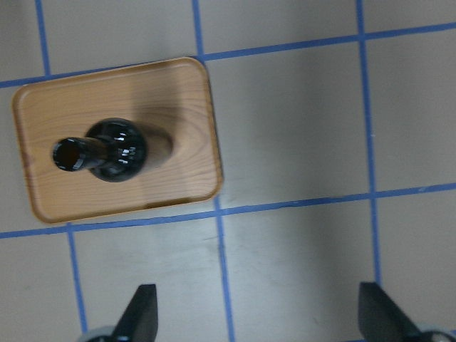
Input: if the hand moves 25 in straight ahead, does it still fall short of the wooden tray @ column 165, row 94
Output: No
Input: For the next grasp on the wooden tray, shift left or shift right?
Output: left
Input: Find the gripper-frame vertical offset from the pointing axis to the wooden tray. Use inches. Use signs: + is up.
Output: 5.5
